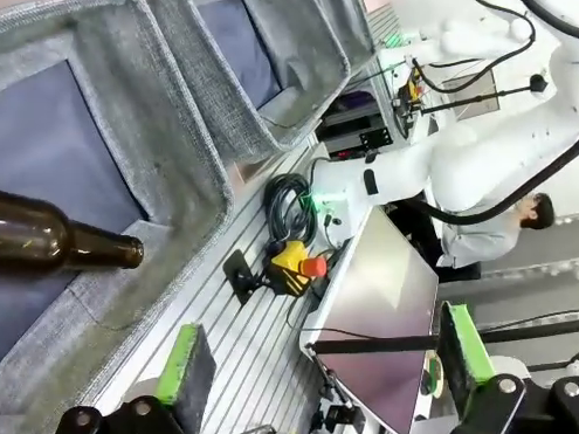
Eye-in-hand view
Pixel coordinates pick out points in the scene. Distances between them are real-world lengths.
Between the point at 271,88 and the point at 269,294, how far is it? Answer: ~15.0 in
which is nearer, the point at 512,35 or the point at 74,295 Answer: the point at 74,295
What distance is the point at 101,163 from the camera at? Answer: ~13.6 in
